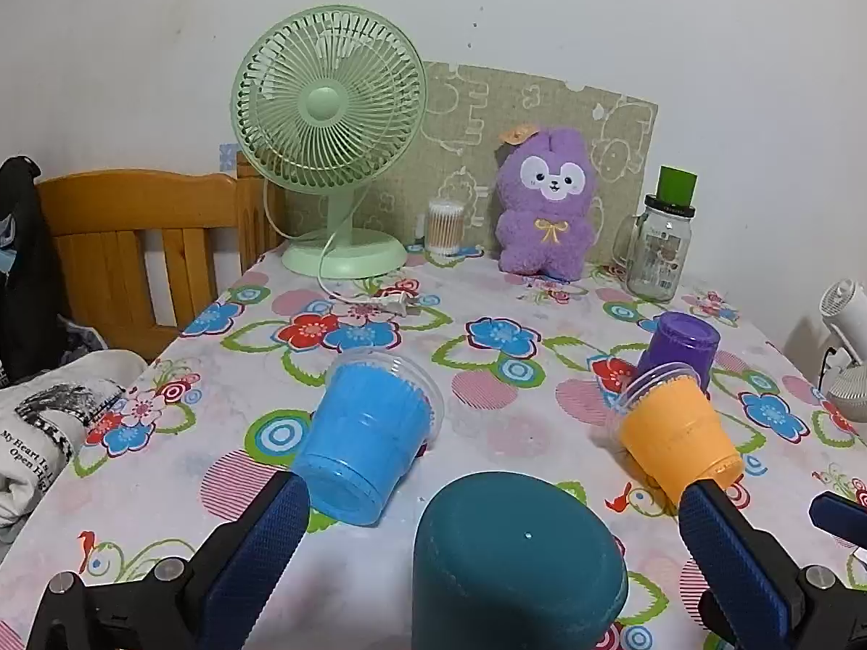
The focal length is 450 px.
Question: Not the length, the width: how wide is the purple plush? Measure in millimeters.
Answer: 122

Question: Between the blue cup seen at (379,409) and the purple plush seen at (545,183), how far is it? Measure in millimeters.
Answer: 440

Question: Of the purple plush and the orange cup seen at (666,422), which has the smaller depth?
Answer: orange cup

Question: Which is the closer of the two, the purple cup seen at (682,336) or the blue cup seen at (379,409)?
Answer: blue cup

